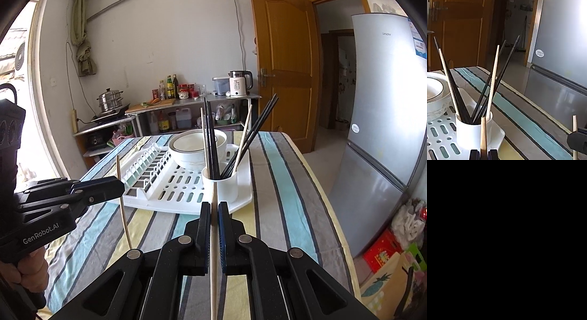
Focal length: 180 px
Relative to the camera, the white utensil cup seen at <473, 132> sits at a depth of 28.4 cm.
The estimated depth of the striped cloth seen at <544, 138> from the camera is 38.8 cm.
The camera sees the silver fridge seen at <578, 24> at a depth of 89.5 cm.
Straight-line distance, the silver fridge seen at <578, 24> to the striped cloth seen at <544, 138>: 74.9 cm.
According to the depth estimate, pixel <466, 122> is 30.8 cm from the camera.
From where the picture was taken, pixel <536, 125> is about 42.8 cm away.
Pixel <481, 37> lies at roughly 195.9 cm from the camera.
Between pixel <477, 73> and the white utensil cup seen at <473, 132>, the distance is 40.3 cm.
